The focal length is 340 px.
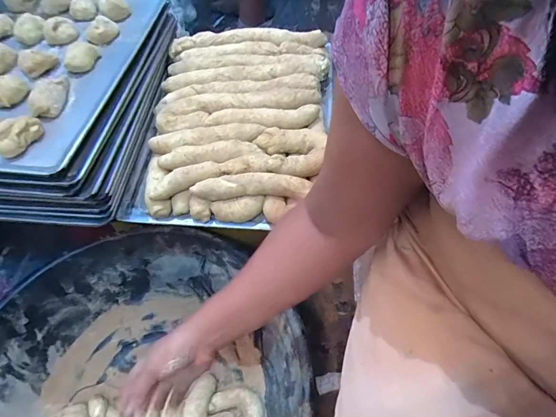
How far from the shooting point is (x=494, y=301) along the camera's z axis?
0.835 ft

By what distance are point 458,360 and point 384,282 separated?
102 mm

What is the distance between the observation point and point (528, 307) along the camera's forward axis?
232 millimetres

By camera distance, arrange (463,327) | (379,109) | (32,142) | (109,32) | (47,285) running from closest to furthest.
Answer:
(379,109), (463,327), (32,142), (109,32), (47,285)

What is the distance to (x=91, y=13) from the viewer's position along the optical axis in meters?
0.617

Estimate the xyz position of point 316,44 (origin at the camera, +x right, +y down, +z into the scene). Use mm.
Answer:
(75, -319, 662)

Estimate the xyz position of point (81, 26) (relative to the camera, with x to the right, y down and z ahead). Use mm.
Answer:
(-343, -317, 593)

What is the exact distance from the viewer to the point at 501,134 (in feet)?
0.542

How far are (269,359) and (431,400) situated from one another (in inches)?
17.58

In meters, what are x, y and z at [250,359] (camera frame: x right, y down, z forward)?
(-0.055, 0.302, 0.680)

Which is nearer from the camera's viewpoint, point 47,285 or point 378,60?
point 378,60

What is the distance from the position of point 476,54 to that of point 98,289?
75.4 centimetres

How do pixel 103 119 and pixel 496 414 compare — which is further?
pixel 103 119

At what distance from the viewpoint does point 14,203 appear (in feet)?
1.533

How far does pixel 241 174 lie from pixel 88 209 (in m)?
0.220

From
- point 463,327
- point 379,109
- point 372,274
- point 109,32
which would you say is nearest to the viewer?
point 379,109

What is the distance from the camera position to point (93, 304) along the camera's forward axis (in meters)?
0.709

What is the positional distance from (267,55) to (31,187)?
17.64 inches

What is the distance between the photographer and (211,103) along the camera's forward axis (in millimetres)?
576

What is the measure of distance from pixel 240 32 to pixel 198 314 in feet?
1.762

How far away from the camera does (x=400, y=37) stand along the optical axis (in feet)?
0.580

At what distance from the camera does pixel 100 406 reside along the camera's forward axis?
1.974ft

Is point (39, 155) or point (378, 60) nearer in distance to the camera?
point (378, 60)
